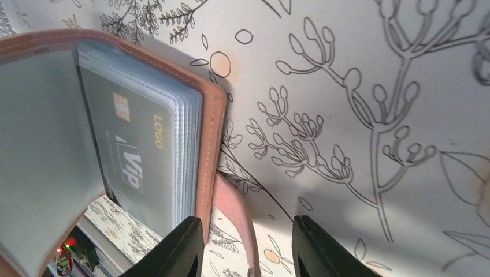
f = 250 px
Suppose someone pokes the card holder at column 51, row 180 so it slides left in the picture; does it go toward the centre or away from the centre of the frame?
away from the centre

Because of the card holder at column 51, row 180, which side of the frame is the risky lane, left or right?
left

